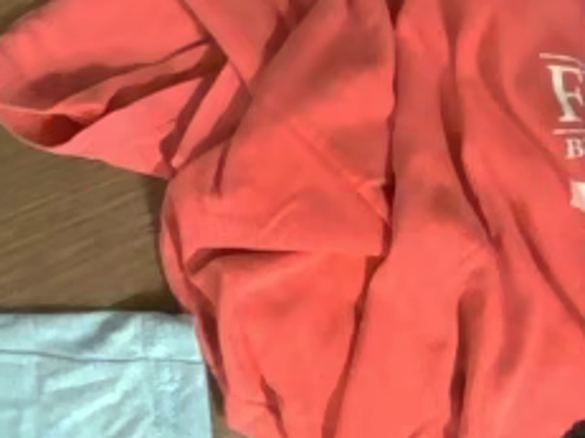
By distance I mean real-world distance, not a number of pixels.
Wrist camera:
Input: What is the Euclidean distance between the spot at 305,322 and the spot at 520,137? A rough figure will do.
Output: Around 0.11 m
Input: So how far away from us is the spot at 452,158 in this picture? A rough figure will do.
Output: Around 0.32 m
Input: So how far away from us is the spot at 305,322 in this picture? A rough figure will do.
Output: Around 0.32 m
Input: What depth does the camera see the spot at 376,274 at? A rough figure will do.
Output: Around 0.31 m
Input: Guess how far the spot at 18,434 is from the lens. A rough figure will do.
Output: Around 0.32 m
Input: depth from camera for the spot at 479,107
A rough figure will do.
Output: Around 0.32 m
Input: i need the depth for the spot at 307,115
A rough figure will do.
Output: Around 0.31 m
